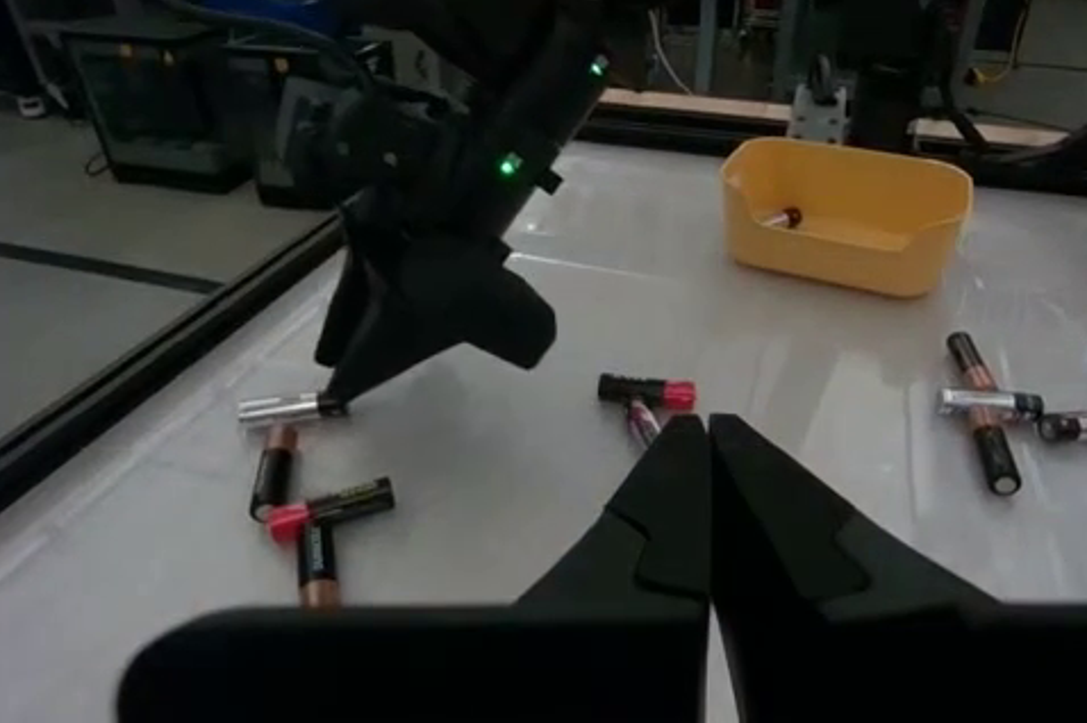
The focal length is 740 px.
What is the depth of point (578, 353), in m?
0.412
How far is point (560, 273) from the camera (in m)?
0.485
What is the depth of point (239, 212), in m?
2.442
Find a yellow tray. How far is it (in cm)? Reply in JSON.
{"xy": [883, 203], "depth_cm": 52.0}
